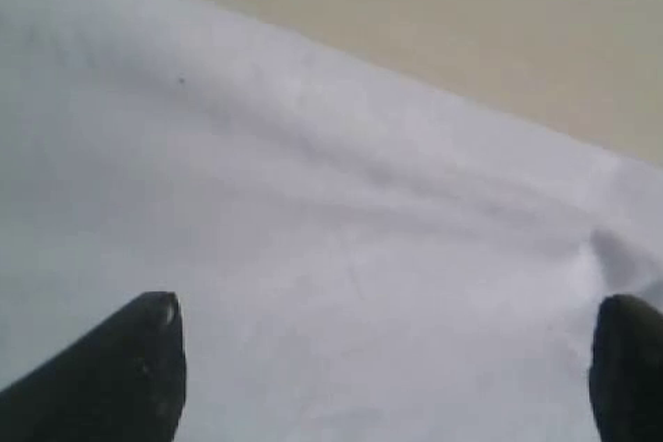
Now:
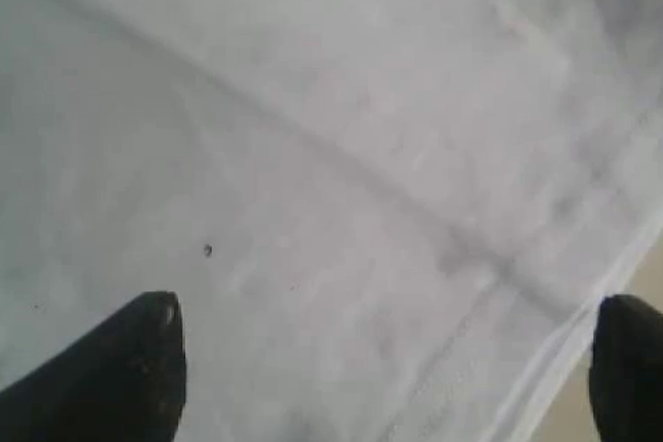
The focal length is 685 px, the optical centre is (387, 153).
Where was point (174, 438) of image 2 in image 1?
on the gripper
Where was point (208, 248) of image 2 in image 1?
hidden
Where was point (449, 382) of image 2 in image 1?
out of view
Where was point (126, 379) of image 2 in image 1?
on the gripper
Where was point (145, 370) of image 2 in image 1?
on the gripper
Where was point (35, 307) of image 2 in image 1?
out of view
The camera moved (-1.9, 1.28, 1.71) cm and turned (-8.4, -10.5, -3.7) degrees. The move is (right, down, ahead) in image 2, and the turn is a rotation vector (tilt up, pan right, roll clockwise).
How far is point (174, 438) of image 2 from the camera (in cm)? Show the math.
Same point in image 1: it moves with the camera, so can't triangulate
Depth by eye ≈ 10.3 cm
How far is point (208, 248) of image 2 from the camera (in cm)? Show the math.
Same point in image 1: hidden, so can't triangulate
Depth by eye ≈ 21.1 cm
